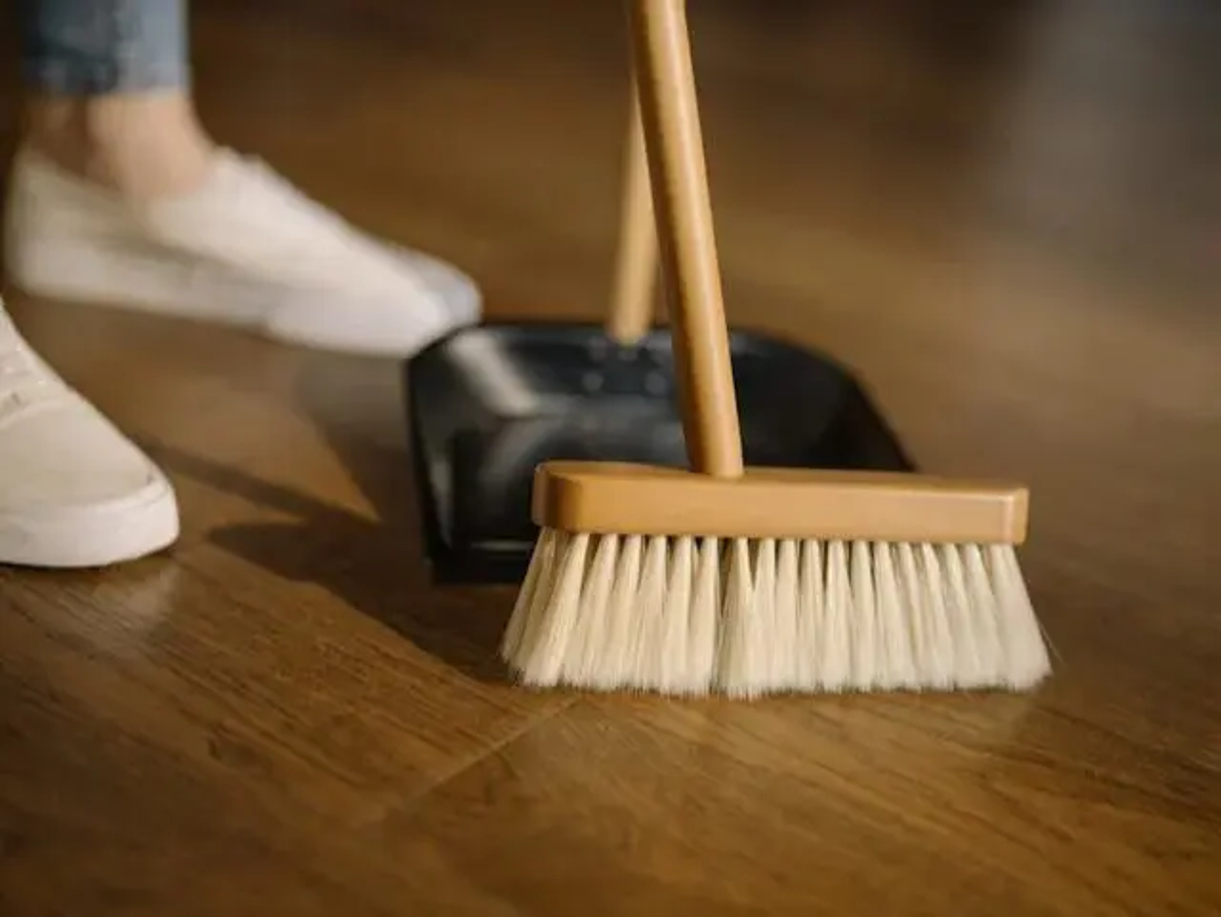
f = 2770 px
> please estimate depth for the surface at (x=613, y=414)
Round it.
5 feet
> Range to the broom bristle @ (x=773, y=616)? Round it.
4 feet
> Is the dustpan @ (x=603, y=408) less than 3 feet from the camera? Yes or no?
no
